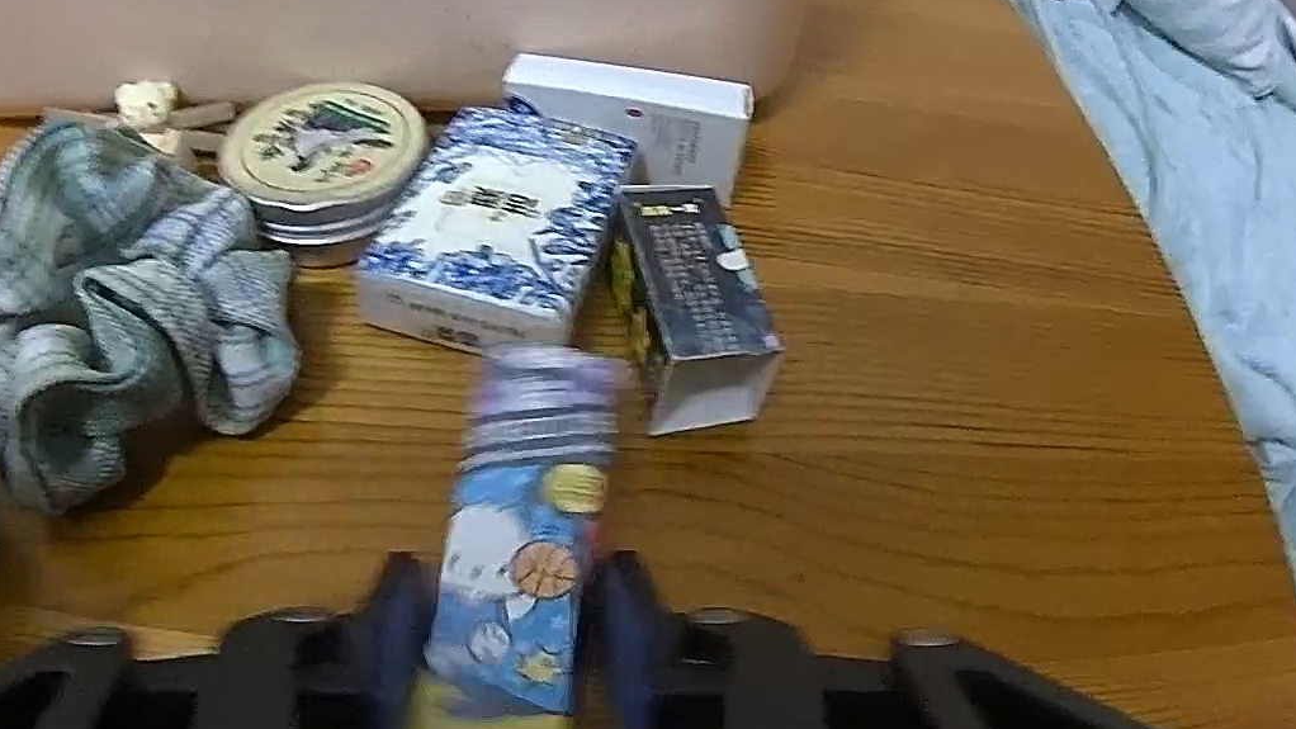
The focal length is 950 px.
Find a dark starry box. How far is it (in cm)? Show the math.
Position in the image: (694, 293)
Opposite edges: (635, 316), (760, 286)
Span in the image = sqrt((760 - 635)^2 + (316 - 286)^2) = 129 px
Actual span: about 2.6 cm
Depth = focal length * actual span / span in the image = 950 * 2.6 / 129 = 19.1 cm
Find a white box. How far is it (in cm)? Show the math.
Position in the image: (632, 108)
Opposite edges: (527, 103), (744, 146)
Span in the image = sqrt((744 - 527)^2 + (146 - 103)^2) = 221 px
Actual span: about 5.4 cm
Depth = focal length * actual span / span in the image = 950 * 5.4 / 221 = 23.2 cm
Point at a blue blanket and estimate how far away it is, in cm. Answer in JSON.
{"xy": [1195, 128], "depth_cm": 39.4}
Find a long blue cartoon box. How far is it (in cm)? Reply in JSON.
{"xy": [523, 557], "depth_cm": 13.1}
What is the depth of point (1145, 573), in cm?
16.6
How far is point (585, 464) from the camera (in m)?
0.14
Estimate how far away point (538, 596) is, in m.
0.13
